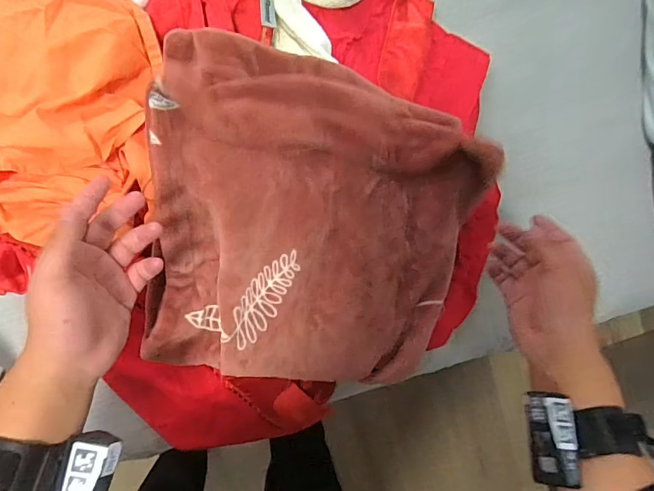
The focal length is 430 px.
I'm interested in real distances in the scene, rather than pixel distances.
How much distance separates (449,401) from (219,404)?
0.869 m

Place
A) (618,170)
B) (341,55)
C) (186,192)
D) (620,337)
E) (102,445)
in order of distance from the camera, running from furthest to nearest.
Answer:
(620,337) → (618,170) → (341,55) → (186,192) → (102,445)

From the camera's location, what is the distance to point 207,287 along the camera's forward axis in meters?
0.497

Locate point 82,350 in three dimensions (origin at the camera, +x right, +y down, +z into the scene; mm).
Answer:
(-180, 77, 302)

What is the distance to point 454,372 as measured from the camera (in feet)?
4.109

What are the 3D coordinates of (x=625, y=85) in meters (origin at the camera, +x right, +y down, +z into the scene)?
(0.439, -0.238, 0.691)

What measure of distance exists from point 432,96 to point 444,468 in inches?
43.68

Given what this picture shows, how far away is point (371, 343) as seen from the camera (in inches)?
22.39

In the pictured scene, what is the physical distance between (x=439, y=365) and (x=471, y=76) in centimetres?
43.5

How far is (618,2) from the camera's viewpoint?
2.161 feet

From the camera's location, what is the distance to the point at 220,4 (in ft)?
1.507

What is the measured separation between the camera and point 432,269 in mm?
581

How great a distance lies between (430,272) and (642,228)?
40.2 cm

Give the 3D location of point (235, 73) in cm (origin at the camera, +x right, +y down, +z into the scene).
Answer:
(-10.2, -19.0, 47.2)

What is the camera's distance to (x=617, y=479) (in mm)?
359

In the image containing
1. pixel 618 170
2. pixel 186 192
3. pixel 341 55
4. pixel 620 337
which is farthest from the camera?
pixel 620 337

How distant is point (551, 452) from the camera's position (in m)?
0.364

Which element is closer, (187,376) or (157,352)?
(157,352)

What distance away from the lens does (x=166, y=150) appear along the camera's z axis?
44.2 centimetres

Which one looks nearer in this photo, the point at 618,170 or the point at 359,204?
the point at 359,204

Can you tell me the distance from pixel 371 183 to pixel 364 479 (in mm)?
1094

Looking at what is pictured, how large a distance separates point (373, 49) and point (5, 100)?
0.450 meters
